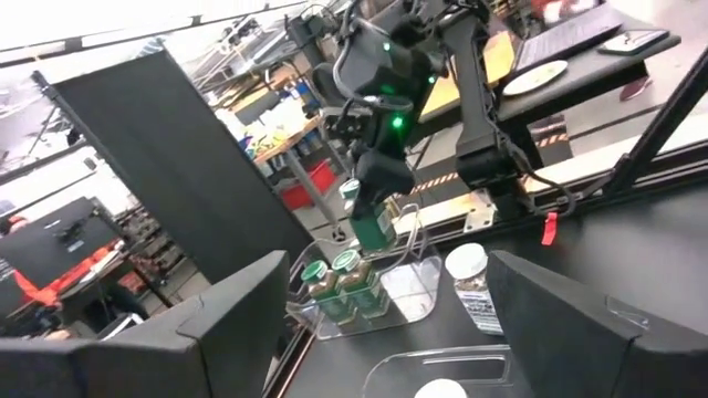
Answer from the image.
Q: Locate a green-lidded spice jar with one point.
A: (374, 230)
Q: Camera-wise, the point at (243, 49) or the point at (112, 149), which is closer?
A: The point at (112, 149)
